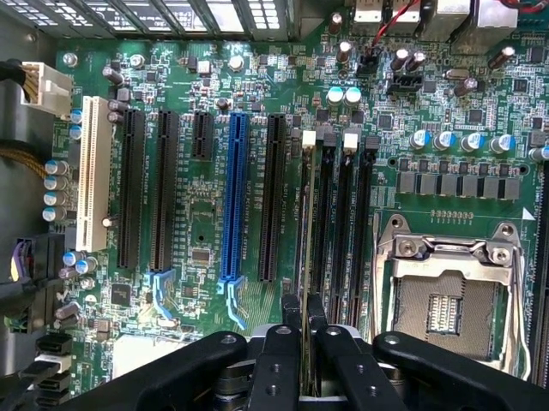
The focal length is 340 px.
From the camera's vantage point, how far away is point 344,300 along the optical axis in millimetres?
183

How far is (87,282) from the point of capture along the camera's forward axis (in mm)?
199

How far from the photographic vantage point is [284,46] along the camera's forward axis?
0.185 meters

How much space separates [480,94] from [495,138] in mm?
24

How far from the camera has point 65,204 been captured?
199 millimetres

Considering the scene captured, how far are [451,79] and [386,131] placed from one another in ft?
0.140

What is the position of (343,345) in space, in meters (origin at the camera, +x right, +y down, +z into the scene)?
(0.020, 0.040, 0.098)

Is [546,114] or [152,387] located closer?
[152,387]

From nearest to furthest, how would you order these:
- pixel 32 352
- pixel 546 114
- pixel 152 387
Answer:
1. pixel 152 387
2. pixel 546 114
3. pixel 32 352

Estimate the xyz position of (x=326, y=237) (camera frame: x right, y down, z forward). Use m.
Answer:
(0.028, 0.015, 0.182)

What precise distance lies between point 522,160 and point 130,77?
0.219m

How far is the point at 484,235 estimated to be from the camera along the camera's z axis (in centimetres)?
17.6

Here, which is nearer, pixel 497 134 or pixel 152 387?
pixel 152 387

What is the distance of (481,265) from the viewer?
0.557 feet

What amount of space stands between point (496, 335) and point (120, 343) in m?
0.205

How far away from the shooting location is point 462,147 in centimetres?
17.6

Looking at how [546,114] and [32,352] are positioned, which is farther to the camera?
[32,352]

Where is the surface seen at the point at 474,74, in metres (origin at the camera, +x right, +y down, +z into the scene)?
(0.105, -0.071, 0.175)

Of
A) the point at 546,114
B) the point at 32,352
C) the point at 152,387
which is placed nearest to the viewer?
the point at 152,387

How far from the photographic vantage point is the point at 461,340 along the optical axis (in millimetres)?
177

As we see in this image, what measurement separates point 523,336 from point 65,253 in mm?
257

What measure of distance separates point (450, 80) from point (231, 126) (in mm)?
119

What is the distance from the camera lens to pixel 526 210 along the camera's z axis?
0.173 metres
